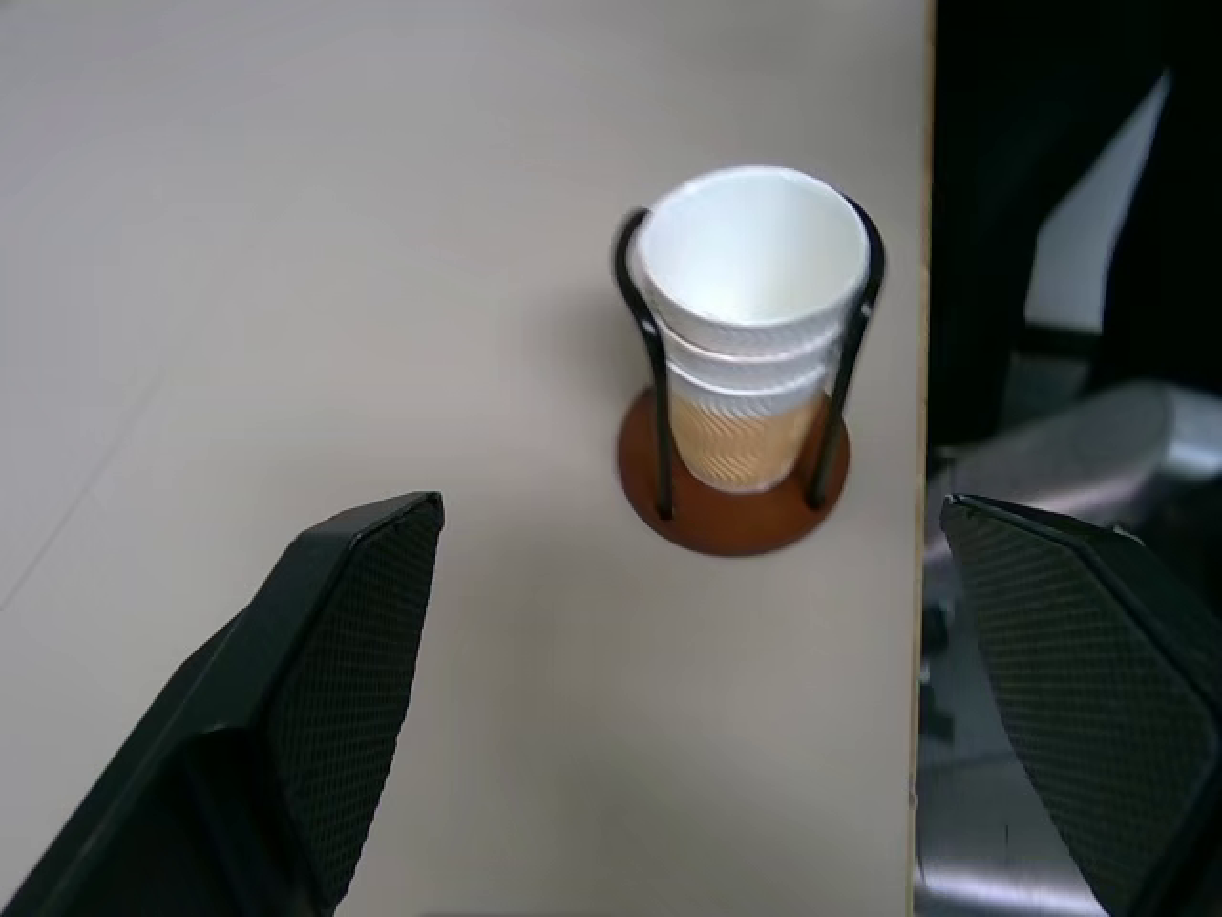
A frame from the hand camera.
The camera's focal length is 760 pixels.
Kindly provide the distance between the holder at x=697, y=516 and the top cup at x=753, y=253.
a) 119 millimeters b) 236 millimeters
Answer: a
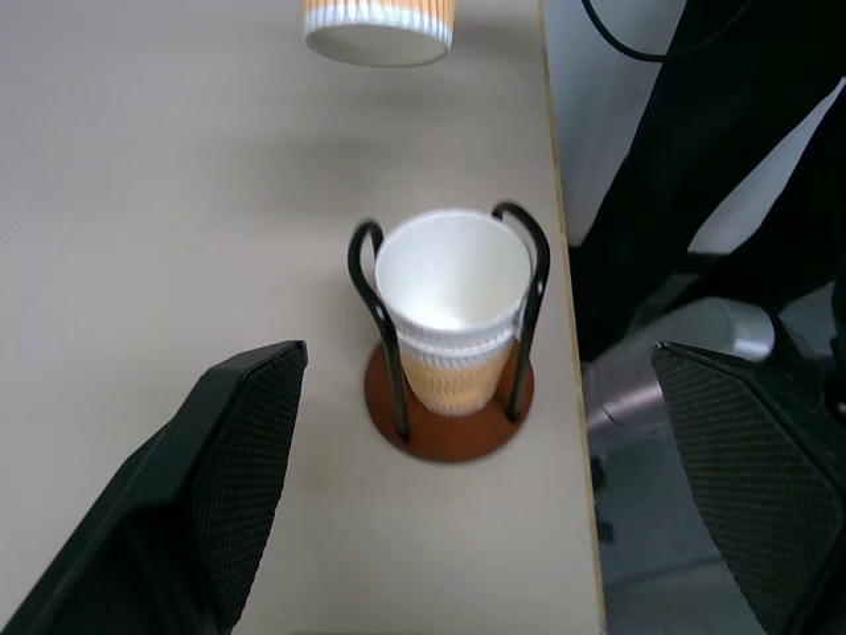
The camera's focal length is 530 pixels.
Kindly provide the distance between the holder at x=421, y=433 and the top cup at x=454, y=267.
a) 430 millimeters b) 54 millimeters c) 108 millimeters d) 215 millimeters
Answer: c
